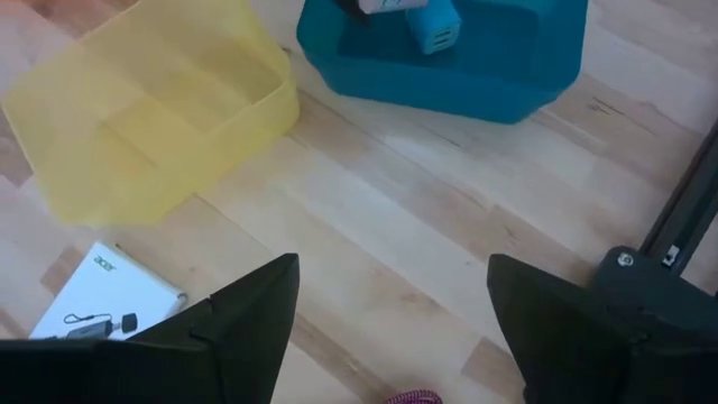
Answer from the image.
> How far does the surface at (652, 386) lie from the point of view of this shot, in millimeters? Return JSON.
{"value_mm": 54}
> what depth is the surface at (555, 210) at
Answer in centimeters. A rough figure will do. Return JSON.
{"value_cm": 28}
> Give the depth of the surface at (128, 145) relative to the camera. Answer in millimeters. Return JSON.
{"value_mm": 316}
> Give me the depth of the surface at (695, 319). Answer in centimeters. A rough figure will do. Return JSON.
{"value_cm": 23}
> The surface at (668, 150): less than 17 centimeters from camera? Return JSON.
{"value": false}
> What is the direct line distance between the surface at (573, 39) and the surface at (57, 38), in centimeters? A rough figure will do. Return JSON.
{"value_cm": 45}
